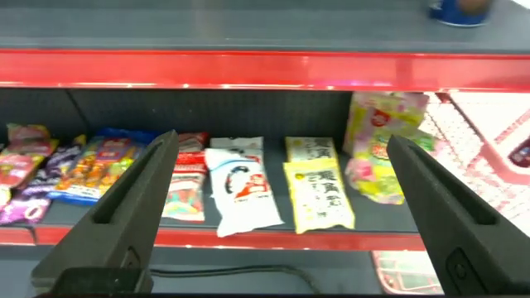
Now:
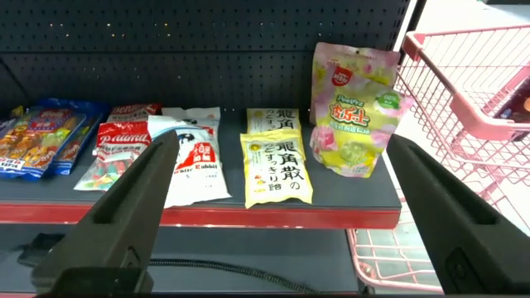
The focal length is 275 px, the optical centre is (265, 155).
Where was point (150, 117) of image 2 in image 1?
[207, 150]
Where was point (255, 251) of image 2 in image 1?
[287, 263]
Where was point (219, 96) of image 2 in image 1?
[261, 126]
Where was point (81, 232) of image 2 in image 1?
on the gripper
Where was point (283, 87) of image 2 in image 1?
[320, 119]
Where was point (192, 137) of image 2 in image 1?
[247, 169]
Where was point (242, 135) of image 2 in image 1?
[285, 164]
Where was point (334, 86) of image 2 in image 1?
[374, 126]
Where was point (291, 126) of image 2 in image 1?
[328, 155]
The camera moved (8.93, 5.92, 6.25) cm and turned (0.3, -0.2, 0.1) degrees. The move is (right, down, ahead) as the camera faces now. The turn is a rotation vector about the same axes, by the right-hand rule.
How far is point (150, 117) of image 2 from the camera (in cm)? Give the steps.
Same point in image 1: (207, 150)
Lens distortion: small
With the camera's turn undone = (207, 150) rotated by (-0.3, 0.2, -0.1) degrees = (208, 152)
Shift in x = 208 - 150 = 58 px
Pixels from centre = 208 - 265 = -57 px
Depth = (focal length · move right - pixels from centre · move ahead) / shift = (275 · 8.93 - (-57) · 6.25) / 58 = (2455.75 - (-356.25)) / 58 = 2812 / 58 = 48.5 cm
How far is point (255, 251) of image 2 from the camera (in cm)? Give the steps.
Same point in image 1: (287, 263)
Lens distortion: small
With the camera's turn undone = (287, 263) rotated by (-0.3, 0.2, -0.1) degrees = (288, 265)
Shift in x = 288 - 255 = 33 px
Pixels from centre = 288 - 265 = 23 px
Depth = (focal length · move right - pixels from centre · move ahead) / shift = (275 · 8.93 - 23 · 6.25) / 33 = (2455.75 - 143.75) / 33 = 2312 / 33 = 70.1 cm
